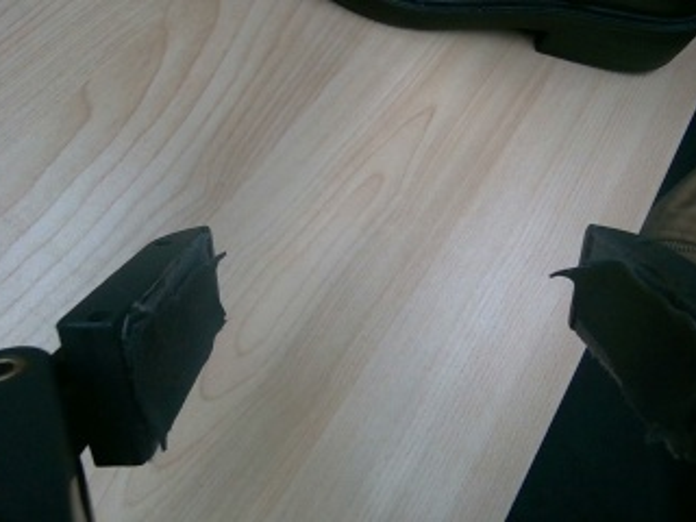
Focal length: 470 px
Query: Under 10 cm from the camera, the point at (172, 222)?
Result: No.
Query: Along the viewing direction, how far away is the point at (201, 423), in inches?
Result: About 7.3 in.
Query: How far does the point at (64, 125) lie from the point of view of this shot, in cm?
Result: About 20.7 cm.
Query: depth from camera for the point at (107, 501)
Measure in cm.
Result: About 17.4 cm.
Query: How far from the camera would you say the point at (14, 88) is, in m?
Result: About 0.208 m.
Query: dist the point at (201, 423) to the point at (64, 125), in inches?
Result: About 5.5 in.
